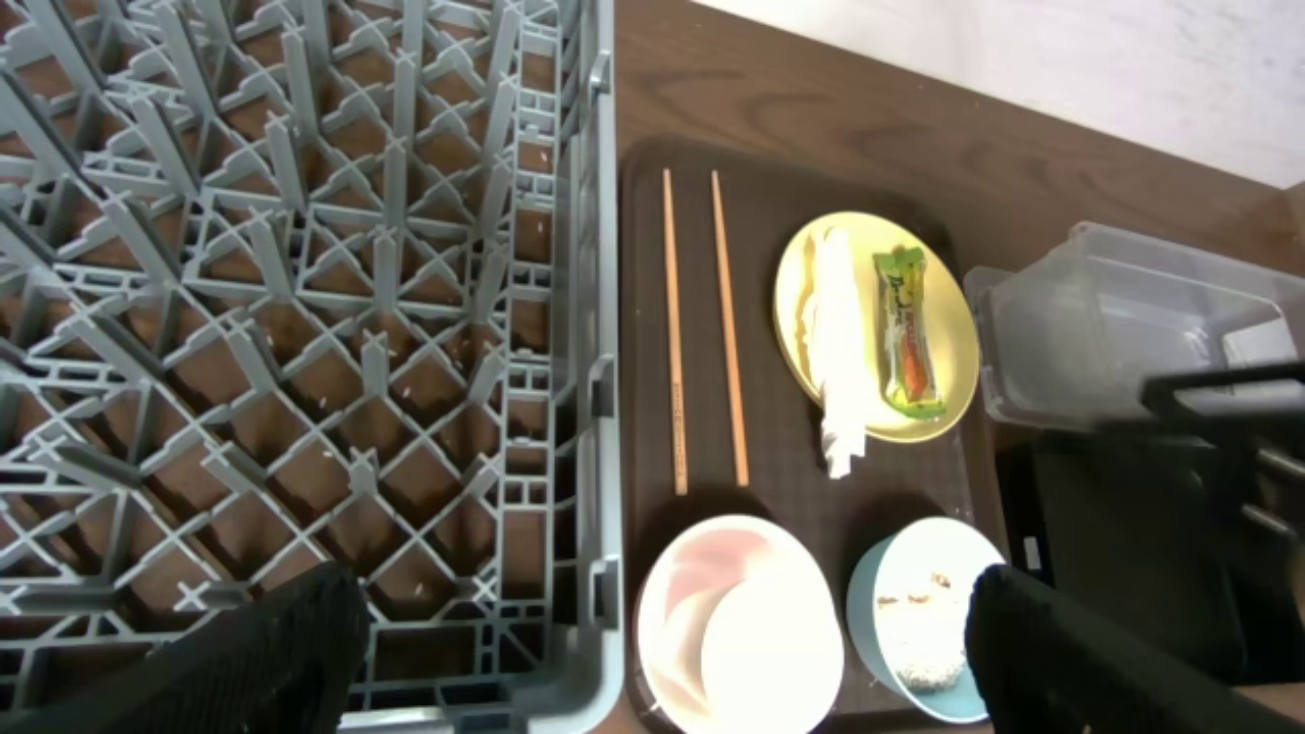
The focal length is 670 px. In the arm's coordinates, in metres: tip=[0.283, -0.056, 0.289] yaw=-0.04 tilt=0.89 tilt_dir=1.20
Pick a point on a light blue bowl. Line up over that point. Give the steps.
Light blue bowl: pixel (941, 543)
Spot straight below the gripper: (450, 614)
Gap right in the picture ≈ 0.318 m
Gap up in the picture ≈ 0.050 m
Picture right, in the arm's axes = (cos(yaw), sin(yaw)) = (cos(-0.04), sin(-0.04)) = (0.999, -0.040)
Picture up, in the arm's axes = (-sin(yaw), cos(yaw)) = (0.040, 0.999)
Move = gap right × picture right + gap up × picture up = 0.318 × (0.999, -0.040) + 0.050 × (0.040, 0.999) = (0.320, 0.037) m
Goal = tip + move = (0.283, -0.056) + (0.320, 0.037) = (0.603, -0.019) m
Distance to move = √(0.320² + 0.037²) = 0.322 m
Lined up already (within 0.02 m)? 0.322 ≥ 0.02, so no
